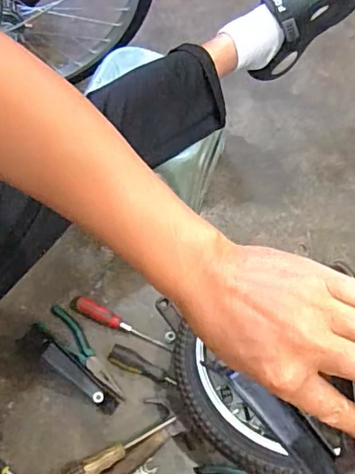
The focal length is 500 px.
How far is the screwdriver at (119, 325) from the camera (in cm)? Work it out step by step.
Edge pixels: (72, 300), (171, 350)
Physical size parallel to the image plane ≈ 19.3 cm
Apparent size = sqrt((171 - 72)^2 + (350 - 300)^2) = 111 px
Distance from the camera = focal length * physical size / apparent size = 500 * 19.3 / 111 = 86.9 cm
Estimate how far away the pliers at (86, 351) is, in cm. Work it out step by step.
Edge pixels: (57, 305), (117, 400)
Physical size parallel to the image plane ≈ 19.1 cm
Apparent size = sqrt((117 - 57)^2 + (400 - 305)^2) = 112 px
Distance from the camera = focal length * physical size / apparent size = 500 * 19.1 / 112 = 85.3 cm
